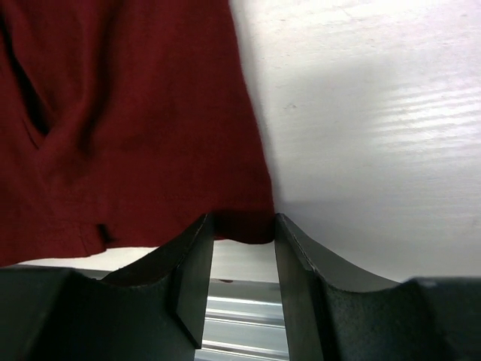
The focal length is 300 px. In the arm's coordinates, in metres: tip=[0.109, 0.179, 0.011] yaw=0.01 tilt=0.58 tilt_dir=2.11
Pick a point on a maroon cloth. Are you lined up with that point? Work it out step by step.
Maroon cloth: pixel (131, 139)
Where the gripper would land: (244, 220)
Error right in the image ≈ -0.059 m
Error up in the image ≈ 0.038 m
Image right, in the arm's axes = (cos(yaw), sin(yaw)) = (cos(0.01), sin(0.01)) = (1.000, 0.010)
Image up, in the arm's axes = (-sin(yaw), cos(yaw)) = (-0.010, 1.000)
Move = error right × image right + error up × image up = -0.059 × (1.000, 0.010) + 0.038 × (-0.010, 1.000) = (-0.059, 0.037) m
New position = tip + move = (0.109, 0.179) + (-0.059, 0.037) = (0.050, 0.216) m
Length of the move = √((-0.059)² + 0.037²) = 0.070 m
Lined up (within 0.02 m)? 0.070 ≥ 0.02, so no
